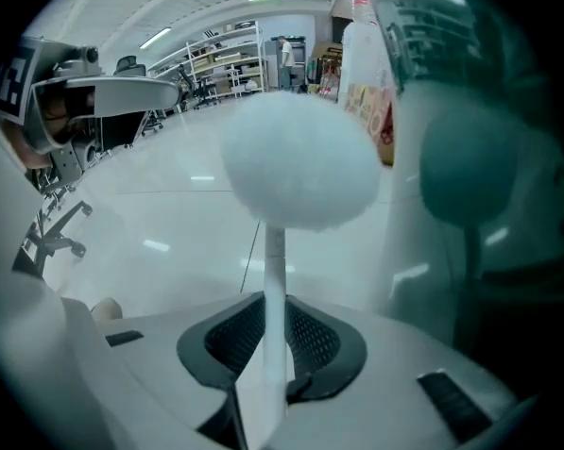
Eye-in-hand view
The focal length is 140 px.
Relative to the camera, the thin white stick near (274,271) sits at a depth of 11.5 cm.
The picture puts the spot at pixel (180,106) at a depth of 247.2 cm.
When the spot at pixel (362,275) and the spot at pixel (171,221) are compared by distance to the camera, the closer is the spot at pixel (362,275).
When the spot at pixel (282,326) and the spot at pixel (186,196) are compared by distance to the camera, the closer is the spot at pixel (282,326).
Along the camera's viewing axis, the spot at pixel (329,269) is 26.2 cm out.
